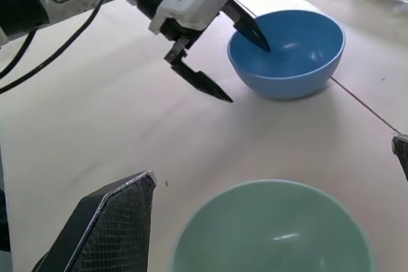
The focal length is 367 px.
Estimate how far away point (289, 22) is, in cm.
45.0
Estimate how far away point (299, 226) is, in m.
0.28
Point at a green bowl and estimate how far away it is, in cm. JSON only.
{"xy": [270, 259], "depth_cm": 27.5}
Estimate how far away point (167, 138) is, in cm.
39.3
